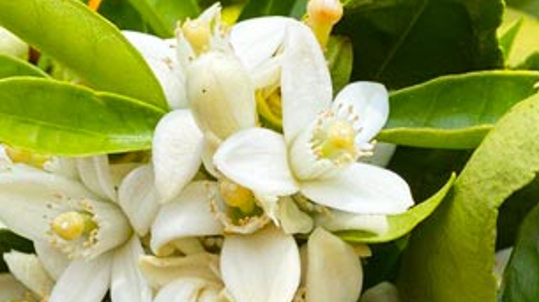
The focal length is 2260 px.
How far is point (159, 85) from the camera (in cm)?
35.1
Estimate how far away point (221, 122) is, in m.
0.340
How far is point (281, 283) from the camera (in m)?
0.338
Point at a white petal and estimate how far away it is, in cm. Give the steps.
Position in the image: (361, 189)
Edges: (303, 188), (412, 193)
Span in pixels = √((412 - 303)² + (193 - 188)²) = 109 px
True span ≈ 1.7 cm
Depth = focal length × true span / span in pixels = 2260 × 1.7 / 109 = 35.2 cm
